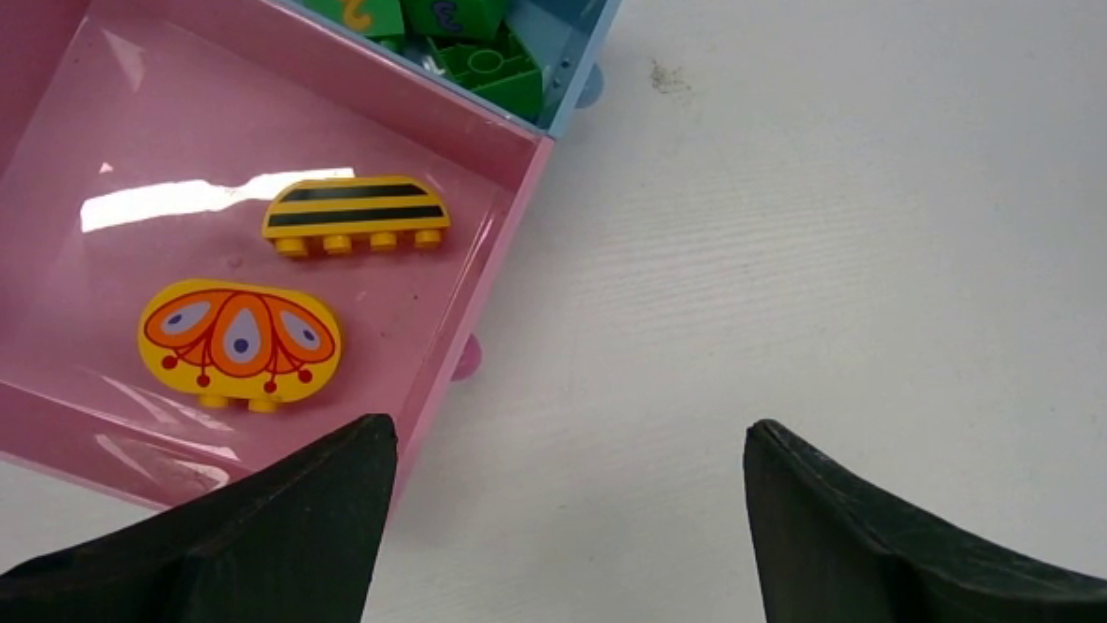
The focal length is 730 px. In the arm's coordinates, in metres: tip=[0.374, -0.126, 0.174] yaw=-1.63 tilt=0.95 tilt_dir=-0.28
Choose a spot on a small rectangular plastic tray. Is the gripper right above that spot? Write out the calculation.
Small rectangular plastic tray: at (169, 96)
Going straight down, the gripper lands at: (468, 402)
Offset right in the picture: about -0.111 m
Offset up in the picture: about 0.113 m
Picture right, in the arm's axes = (cos(yaw), sin(yaw)) = (cos(-1.63), sin(-1.63)) = (-0.059, -0.998)
Picture up, in the arm's axes = (-sin(yaw), cos(yaw)) = (0.998, -0.059)
Move = offset right * picture right + offset up * picture up = -0.111 * (-0.059, -0.998) + 0.113 * (0.998, -0.059) = (0.119, 0.104) m
Target = tip + move = (0.374, -0.126) + (0.119, 0.104) = (0.493, -0.022) m
Length of the move = sqrt(0.119^2 + 0.104^2) = 0.158 m
Lined up (within 0.02 m)? 0.158 >= 0.02, so no
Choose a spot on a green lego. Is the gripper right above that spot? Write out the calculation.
Green lego: at (462, 0)
Going straight down, the gripper lands at: (468, 402)
Offset right in the picture: about -0.009 m
Offset up in the picture: about 0.141 m
Picture right, in the arm's axes = (cos(yaw), sin(yaw)) = (cos(-1.63), sin(-1.63)) = (-0.059, -0.998)
Picture up, in the arm's axes = (-sin(yaw), cos(yaw)) = (0.998, -0.059)
Move = offset right * picture right + offset up * picture up = -0.009 * (-0.059, -0.998) + 0.141 * (0.998, -0.059) = (0.141, 0.001) m
Target = tip + move = (0.374, -0.126) + (0.141, 0.001) = (0.515, -0.125) m
Length of the move = sqrt(0.141^2 + 0.001^2) = 0.141 m
Lined up (within 0.02 m)? 0.141 >= 0.02, so no
